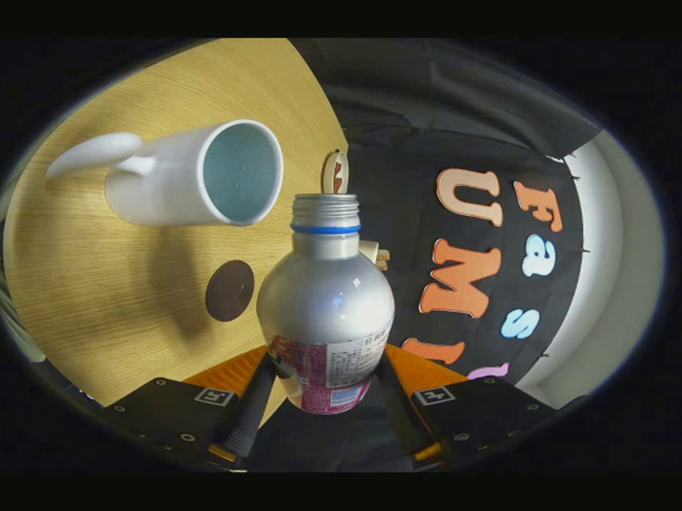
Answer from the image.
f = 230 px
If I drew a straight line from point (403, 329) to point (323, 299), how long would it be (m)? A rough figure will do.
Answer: 0.88m.
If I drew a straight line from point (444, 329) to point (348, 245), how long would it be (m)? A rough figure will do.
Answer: 0.92m.
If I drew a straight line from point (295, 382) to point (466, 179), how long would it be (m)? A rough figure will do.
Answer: 1.03m.
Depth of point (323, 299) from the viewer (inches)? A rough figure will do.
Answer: 4in.
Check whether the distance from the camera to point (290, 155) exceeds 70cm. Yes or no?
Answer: No.
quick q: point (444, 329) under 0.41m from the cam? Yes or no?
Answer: No.
